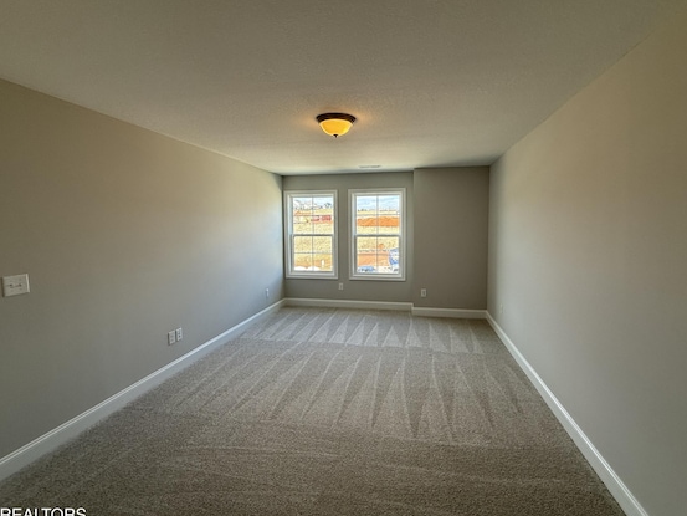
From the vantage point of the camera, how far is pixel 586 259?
195cm

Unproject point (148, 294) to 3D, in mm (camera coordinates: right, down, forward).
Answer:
(-1755, 317, 2988)

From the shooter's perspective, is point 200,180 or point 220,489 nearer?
point 220,489

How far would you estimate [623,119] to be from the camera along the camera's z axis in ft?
5.10

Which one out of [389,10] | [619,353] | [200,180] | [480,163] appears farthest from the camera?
[480,163]

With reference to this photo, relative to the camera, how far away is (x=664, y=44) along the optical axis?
1260mm

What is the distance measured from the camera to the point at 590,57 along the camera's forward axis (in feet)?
5.05

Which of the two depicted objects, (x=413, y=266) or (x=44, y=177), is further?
(x=413, y=266)

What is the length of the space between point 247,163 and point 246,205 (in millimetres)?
592

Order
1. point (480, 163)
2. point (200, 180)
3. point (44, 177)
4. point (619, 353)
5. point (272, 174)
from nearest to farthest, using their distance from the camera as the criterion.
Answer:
1. point (619, 353)
2. point (44, 177)
3. point (200, 180)
4. point (480, 163)
5. point (272, 174)

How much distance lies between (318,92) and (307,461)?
233 cm

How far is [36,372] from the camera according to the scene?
216 cm

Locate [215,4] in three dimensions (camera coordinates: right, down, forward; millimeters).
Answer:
(-488, -976, 1201)

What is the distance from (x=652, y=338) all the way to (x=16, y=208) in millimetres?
3500

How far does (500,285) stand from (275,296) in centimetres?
351

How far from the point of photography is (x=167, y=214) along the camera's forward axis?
10.3ft

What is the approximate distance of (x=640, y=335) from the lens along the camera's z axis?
149 cm

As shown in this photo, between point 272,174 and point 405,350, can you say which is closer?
point 405,350

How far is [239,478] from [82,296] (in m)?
1.70

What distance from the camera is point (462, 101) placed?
2.13 meters

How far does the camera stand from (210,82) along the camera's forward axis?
6.19ft

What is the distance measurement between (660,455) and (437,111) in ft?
7.56

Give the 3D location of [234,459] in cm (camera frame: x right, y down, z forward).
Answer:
(-68, 126, 209)
